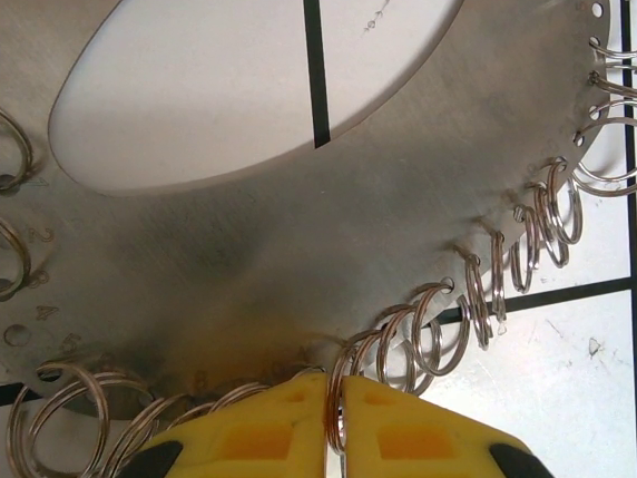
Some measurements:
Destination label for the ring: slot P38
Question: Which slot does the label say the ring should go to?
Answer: Slot P38

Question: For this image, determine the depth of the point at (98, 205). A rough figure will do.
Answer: 0.09 meters

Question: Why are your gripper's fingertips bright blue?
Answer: They aren't blue; the fingertips in view are yellow with orange patches.

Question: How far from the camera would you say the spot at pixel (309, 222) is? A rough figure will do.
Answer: 0.10 meters

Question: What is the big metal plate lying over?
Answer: It is lying over a white surface marked with dark lines.

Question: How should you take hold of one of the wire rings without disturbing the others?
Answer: Pinch a single ring gently and lift it slowly, watching that it doesn't catch on its neighbours.

